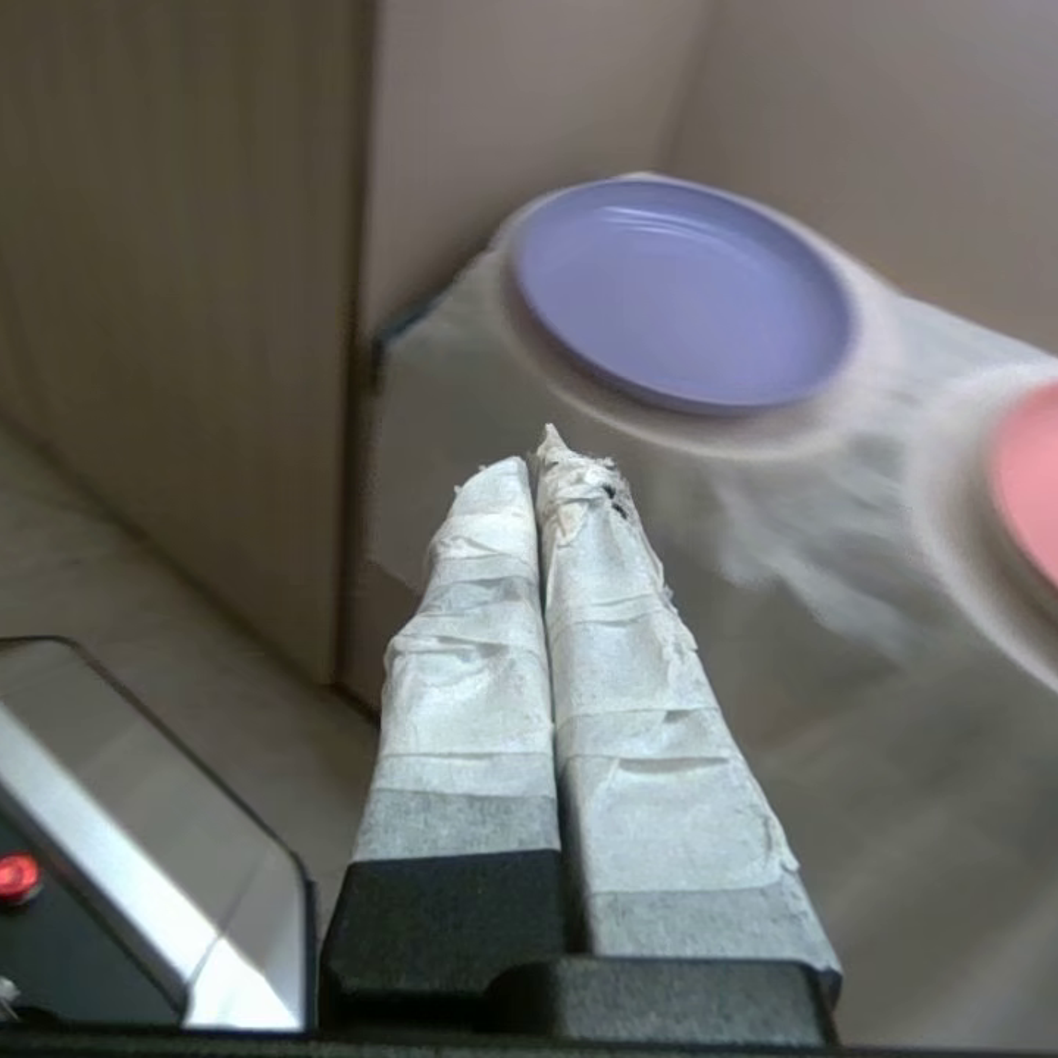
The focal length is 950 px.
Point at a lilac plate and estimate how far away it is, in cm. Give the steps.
Location: (678, 288)
Endpoints: (518, 233), (846, 359)
Span in the image = √((846 − 518)² + (359 − 233)²) = 351 px
Real span ≈ 19.9 cm
Distance from the camera = focal length × real span ÷ span in the image = 950 × 19.9 ÷ 351 = 53.9 cm
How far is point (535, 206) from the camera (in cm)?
59.2
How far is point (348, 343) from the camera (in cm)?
54.4
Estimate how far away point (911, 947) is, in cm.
50.3
